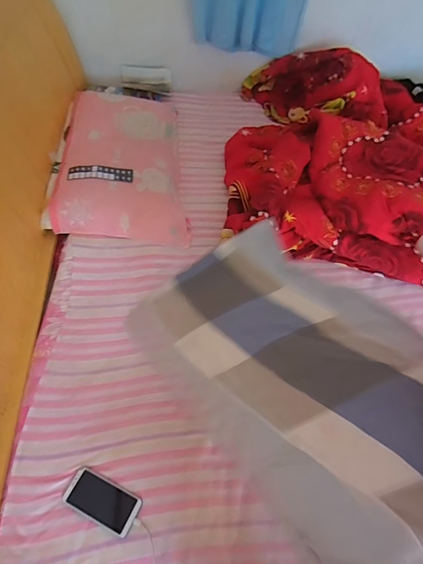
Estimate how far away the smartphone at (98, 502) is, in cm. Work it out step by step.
Edges: (71, 481), (134, 520)
Physical size across the view: about 15.6 cm
Size in pixels = sqrt((134 - 71)^2 + (520 - 481)^2) = 74 px
Focal length: about 360 px
Depth = focal length * physical size / size in pixels = 360 * 15.6 / 74 = 75.9 cm
